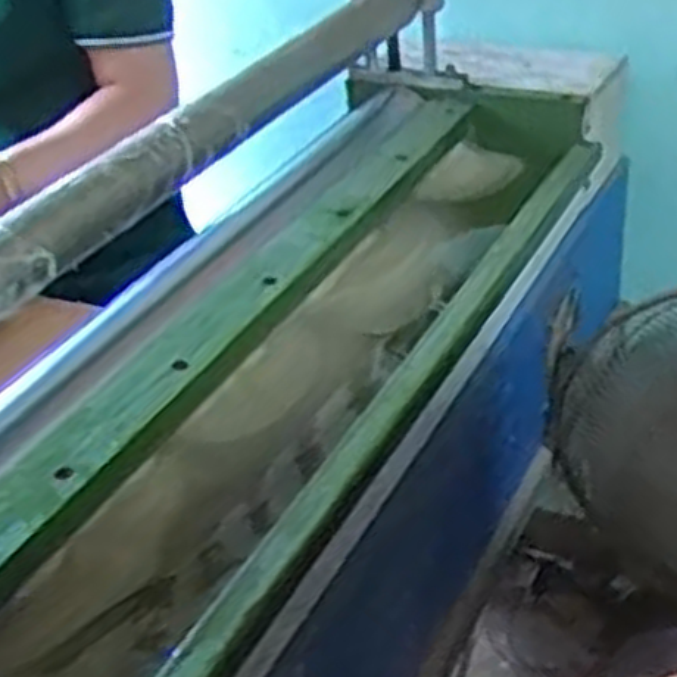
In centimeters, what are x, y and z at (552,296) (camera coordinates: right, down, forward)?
(22.6, -4.4, 113.8)

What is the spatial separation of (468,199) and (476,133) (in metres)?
0.086

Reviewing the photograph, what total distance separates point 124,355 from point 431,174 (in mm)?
455

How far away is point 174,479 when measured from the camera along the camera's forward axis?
76.6 cm

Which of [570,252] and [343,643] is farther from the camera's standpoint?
[570,252]

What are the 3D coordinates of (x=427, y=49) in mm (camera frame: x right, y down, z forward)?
(99, -319, 1211)

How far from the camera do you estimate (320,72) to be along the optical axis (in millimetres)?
1015

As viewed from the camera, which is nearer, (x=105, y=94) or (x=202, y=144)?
(x=202, y=144)

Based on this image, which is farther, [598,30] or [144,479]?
[598,30]

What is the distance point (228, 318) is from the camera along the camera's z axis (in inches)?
33.02

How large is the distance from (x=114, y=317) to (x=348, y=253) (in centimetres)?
25.7

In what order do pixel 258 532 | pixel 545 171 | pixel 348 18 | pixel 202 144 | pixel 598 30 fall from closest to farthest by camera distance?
1. pixel 258 532
2. pixel 202 144
3. pixel 348 18
4. pixel 545 171
5. pixel 598 30

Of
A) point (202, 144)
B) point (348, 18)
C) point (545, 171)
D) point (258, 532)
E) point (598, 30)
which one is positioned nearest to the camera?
point (258, 532)

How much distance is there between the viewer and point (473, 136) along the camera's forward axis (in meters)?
1.185

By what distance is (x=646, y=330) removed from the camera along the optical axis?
1136 millimetres

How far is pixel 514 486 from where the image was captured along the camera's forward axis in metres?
1.092

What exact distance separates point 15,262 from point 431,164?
55.1 cm

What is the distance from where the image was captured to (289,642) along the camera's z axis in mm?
702

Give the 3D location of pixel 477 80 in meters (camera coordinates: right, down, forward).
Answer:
(0.152, -0.281, 1.191)

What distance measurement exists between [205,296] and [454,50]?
0.607 m

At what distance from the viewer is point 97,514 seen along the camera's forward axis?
2.386 ft

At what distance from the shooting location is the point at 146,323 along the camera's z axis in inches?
33.77

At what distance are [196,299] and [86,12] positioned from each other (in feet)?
1.693
